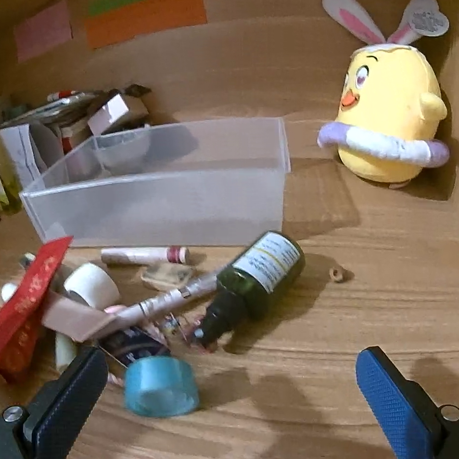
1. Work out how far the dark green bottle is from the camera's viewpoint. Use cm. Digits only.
18.5
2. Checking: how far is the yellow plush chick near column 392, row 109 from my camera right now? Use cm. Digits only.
24.1
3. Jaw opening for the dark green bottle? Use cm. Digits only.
3.9
